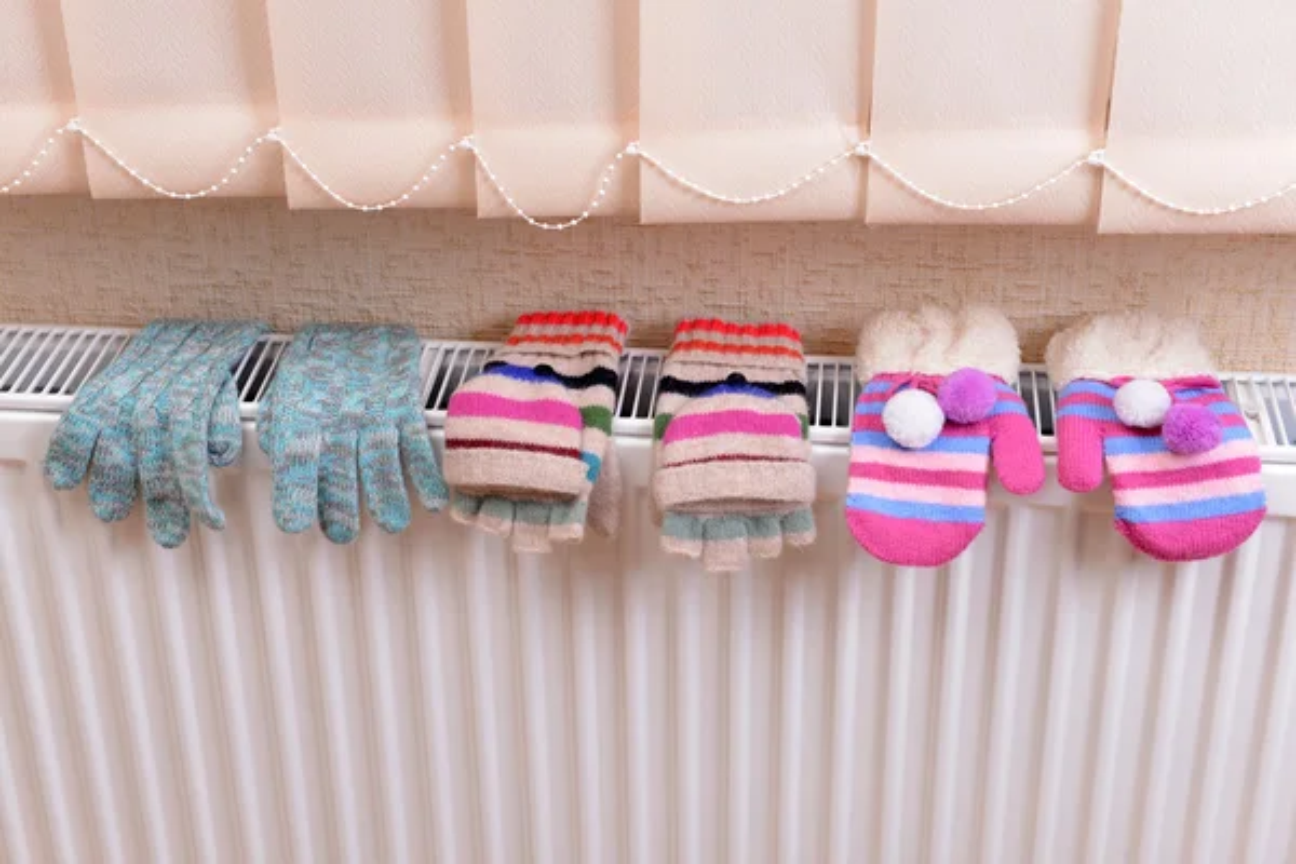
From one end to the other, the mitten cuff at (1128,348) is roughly nine centimetres.
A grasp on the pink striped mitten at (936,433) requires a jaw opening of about ten centimetres.
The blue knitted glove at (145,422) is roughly nine centimetres across.
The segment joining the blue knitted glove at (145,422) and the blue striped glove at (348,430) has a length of eleven centimetres.
